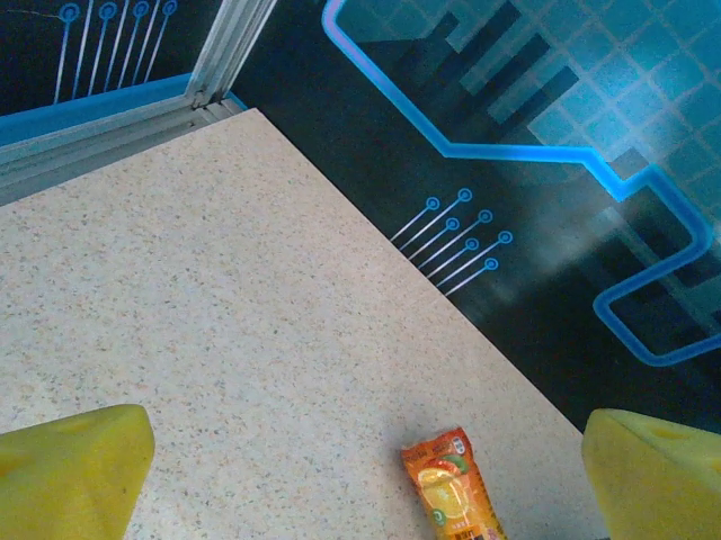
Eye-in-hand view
Q1. In the approach direction, what's the distance between the fingertips and the orange label?
A1. 19.8 centimetres

Q2. My fingers vs the orange label: how far apart, left to right?
A2. right by 6.7 centimetres

Q3. Which way in the onboard image, up or down, gets the tool pointing at the orange label?
A3. down

